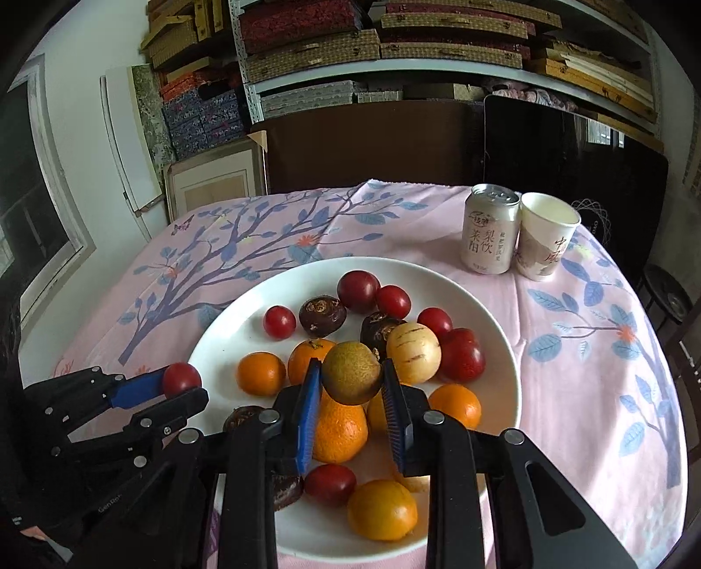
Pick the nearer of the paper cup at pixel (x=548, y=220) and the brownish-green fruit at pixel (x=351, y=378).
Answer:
It's the brownish-green fruit.
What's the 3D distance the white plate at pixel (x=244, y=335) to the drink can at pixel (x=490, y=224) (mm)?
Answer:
Estimated: 264 mm.
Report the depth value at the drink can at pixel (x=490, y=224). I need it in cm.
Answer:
About 23.9 cm.
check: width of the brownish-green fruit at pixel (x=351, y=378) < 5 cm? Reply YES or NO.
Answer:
YES
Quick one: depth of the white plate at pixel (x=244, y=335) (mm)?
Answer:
Depth: 240 mm.
